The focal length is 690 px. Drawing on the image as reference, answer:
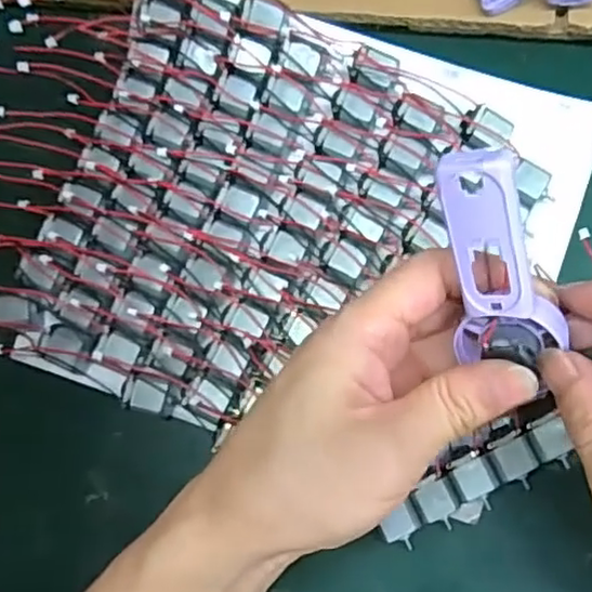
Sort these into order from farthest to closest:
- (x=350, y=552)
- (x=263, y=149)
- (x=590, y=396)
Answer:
1. (x=263, y=149)
2. (x=350, y=552)
3. (x=590, y=396)

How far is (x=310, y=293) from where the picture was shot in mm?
326

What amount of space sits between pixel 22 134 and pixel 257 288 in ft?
0.47

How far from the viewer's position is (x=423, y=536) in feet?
1.01

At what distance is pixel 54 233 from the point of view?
1.165 ft

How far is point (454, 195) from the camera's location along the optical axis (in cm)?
20.7

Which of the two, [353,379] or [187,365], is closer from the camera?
[353,379]

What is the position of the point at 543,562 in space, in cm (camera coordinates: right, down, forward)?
(11.4, 12.2, 29.5)

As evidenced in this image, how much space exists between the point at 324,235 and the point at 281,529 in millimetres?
154

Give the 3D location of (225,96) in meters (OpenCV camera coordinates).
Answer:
(-0.032, -0.097, 0.356)

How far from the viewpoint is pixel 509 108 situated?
1.079 ft

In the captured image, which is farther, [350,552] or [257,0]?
[257,0]

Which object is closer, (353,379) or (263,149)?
(353,379)

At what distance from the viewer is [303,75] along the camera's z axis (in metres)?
0.35

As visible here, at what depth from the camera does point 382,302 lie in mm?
233

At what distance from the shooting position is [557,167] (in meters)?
0.32

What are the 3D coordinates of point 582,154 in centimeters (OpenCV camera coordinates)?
(14.0, -6.9, 32.6)

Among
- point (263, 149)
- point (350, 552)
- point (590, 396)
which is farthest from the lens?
point (263, 149)

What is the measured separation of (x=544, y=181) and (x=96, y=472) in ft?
0.85

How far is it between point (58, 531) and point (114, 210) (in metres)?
0.16

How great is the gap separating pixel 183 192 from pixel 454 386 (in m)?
0.18

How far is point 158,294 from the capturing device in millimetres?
340

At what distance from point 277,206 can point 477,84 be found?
11.4cm
